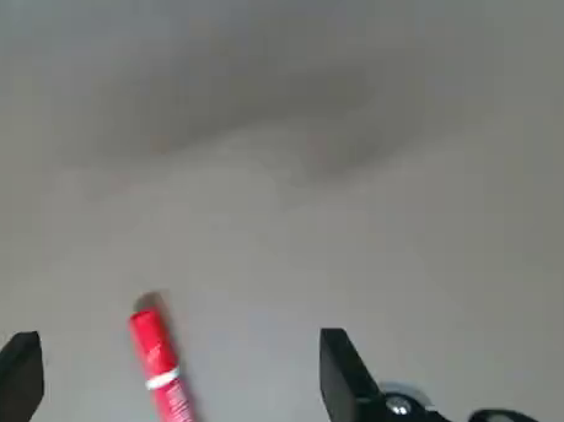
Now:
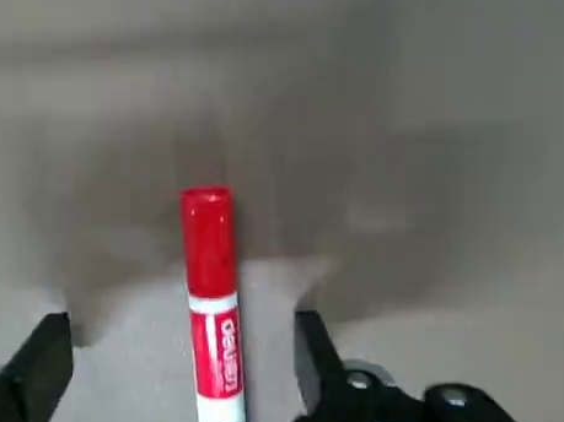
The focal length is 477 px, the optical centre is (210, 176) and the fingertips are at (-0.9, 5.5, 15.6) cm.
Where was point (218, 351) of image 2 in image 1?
[169, 409]
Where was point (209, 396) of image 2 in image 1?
out of view
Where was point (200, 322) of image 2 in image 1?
[155, 388]
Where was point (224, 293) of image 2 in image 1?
[167, 370]
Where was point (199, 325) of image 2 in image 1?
[155, 391]
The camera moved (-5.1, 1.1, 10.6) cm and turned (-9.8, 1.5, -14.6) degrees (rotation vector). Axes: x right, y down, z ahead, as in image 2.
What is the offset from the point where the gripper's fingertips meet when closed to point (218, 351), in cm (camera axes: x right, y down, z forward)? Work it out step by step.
Match in image 1: (169, 409)
Lens distortion: small
Without the rotation = (169, 409) rotated by (9.8, -1.5, 14.6) degrees = (115, 298)
Disparity in x = 115 - 218 = -103 px
Pixels from centre = 115 - 210 = -95 px
Depth = (focal length · move right - pixels from centre · move ahead) / disparity = (477 · (-5.1) - (-95) · 10.6) / (-103) = (-2432.7 - (-1007)) / (-103) = -1425.7 / (-103) = 13.8 cm
Right of the camera = (x - centre x) · depth / focal length = (218 - 210) · 13.8 / 477 = 0.2 cm
Down from the camera = (y - centre y) · depth / focal length = (351 - 176) · 13.8 / 477 = 5.1 cm
From the fingertips = (right, down, depth) - fingertips = (0.2, 5.1, 13.8) - (-0.9, 5.5, 15.6) = (1.1, -0.4, -1.8) cm
Between the fingers? yes
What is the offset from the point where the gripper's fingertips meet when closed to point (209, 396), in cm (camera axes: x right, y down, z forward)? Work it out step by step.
Match in image 1: out of view, so can't triangulate
Depth by eye ≈ 14.3 cm
Right of the camera = (x - centre x) · depth / focal length = (209 - 210) · 14.3 / 477 = 0.0 cm
Down from the camera = (y - centre y) · depth / focal length = (396 - 176) · 14.3 / 477 = 6.6 cm
From the fingertips = (right, down, depth) - fingertips = (0.0, 6.6, 14.3) - (-0.9, 5.5, 15.6) = (0.9, 1.1, -1.3) cm
Between the fingers? maybe
